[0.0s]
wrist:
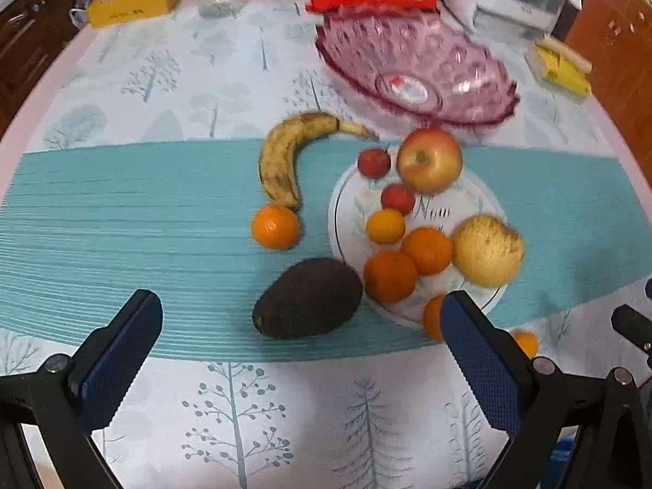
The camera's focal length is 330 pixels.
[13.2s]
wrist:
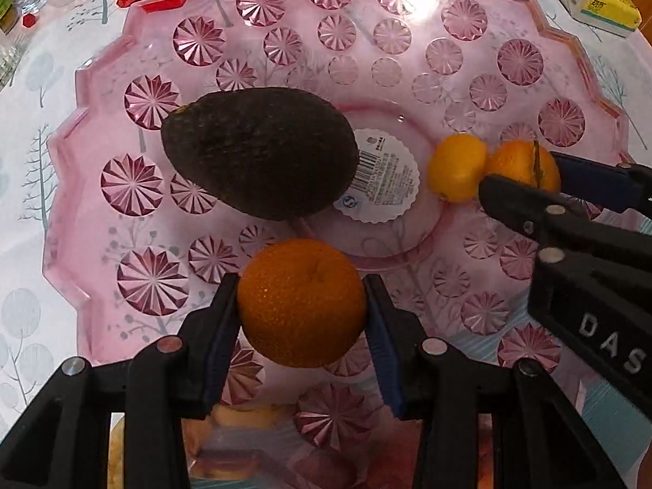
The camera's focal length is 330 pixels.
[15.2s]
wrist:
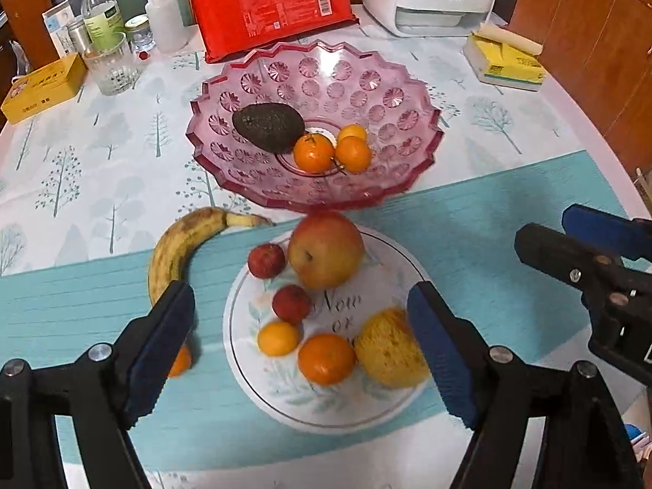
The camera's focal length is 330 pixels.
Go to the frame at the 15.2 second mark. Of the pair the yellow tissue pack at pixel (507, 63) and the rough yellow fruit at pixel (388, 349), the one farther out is the yellow tissue pack.
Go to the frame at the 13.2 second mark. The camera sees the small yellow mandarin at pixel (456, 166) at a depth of 5.5 inches.
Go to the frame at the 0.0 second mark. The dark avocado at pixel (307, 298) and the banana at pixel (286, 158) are 5.6 inches apart.
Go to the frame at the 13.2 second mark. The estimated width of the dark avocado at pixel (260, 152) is 2.0 inches.
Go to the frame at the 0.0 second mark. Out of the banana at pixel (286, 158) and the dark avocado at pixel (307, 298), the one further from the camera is the banana.
